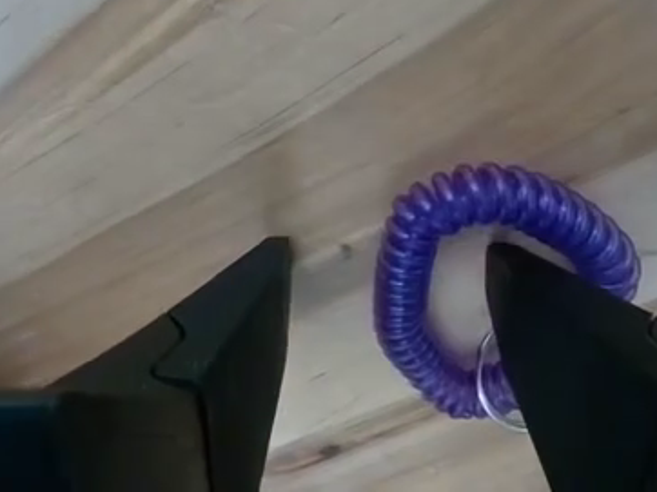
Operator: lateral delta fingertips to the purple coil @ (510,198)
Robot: 0.015 m right
